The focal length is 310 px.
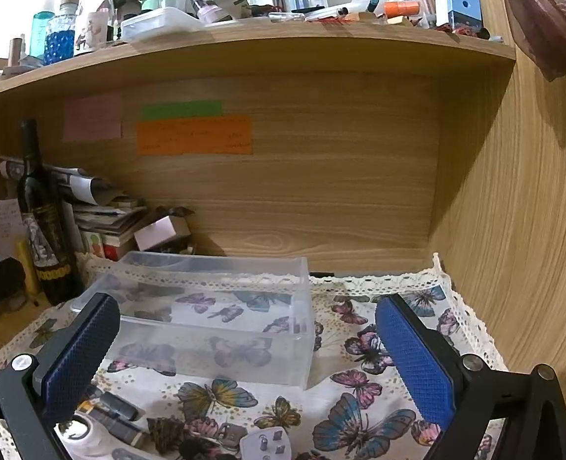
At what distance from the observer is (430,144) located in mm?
454

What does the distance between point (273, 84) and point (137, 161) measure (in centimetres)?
27.2

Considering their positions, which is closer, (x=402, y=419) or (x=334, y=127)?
(x=402, y=419)

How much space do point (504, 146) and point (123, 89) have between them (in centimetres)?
57.9

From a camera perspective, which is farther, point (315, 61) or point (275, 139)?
point (275, 139)

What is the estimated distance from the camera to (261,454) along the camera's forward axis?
18.5 cm

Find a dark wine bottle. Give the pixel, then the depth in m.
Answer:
(45, 226), 0.341 m

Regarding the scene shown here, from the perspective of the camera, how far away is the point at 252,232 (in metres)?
0.525

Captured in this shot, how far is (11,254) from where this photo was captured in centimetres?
38.1

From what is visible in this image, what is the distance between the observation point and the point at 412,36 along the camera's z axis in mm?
221

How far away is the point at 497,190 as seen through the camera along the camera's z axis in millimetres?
293

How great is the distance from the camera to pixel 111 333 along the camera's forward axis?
9.3 cm

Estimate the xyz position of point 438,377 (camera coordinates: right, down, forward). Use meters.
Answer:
(0.044, 0.040, 0.069)

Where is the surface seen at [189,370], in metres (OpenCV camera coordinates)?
(-0.094, 0.149, 0.285)

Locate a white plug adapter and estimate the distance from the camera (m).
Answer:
(268, 449), 0.188 m

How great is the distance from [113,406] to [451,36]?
48.1 cm

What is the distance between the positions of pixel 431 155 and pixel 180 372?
0.482 metres

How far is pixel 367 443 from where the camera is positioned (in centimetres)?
21.4

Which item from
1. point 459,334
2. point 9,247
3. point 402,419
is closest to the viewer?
point 402,419
